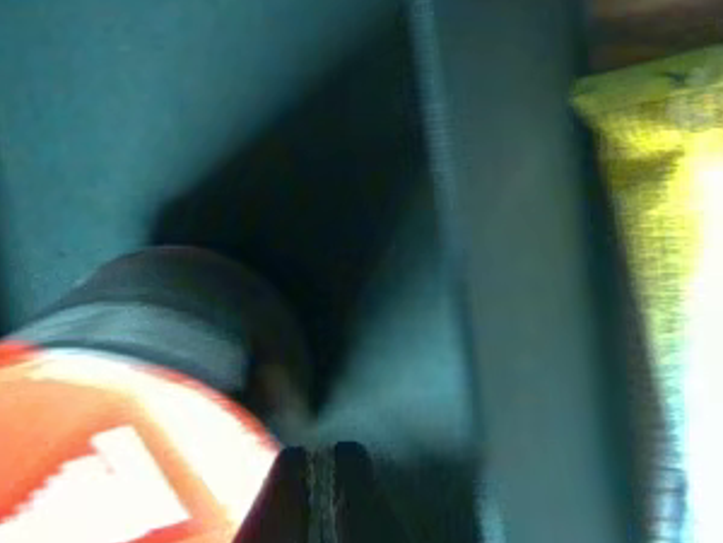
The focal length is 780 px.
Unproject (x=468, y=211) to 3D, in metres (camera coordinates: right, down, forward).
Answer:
(0.013, -0.007, 0.095)

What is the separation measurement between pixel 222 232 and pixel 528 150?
10.7cm

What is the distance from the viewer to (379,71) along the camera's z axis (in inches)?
6.79

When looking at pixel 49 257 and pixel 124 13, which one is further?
pixel 49 257

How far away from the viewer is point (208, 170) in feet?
0.656

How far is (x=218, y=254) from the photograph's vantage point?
0.655 feet

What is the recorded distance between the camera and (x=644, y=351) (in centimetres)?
16.3

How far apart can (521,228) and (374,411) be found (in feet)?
0.319

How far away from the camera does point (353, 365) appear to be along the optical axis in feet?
0.646

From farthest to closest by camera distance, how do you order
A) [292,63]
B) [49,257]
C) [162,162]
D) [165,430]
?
[49,257]
[162,162]
[292,63]
[165,430]

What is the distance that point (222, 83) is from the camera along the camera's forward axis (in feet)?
0.626

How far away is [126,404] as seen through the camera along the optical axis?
114mm

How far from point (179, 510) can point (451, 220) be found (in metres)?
0.059

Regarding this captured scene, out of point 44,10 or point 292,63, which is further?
point 44,10

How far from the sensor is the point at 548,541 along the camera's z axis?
0.391ft

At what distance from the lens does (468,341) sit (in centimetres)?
9.5

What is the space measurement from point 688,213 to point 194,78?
121mm

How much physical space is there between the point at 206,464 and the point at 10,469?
0.030 meters

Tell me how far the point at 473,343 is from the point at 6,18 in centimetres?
18.7

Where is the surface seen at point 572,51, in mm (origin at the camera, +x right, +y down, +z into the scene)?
(38, -40, 141)

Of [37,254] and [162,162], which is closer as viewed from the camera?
[162,162]

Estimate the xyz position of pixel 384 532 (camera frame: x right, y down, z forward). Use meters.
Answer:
(0.002, 0.023, 0.072)

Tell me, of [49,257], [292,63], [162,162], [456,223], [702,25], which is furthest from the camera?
[49,257]
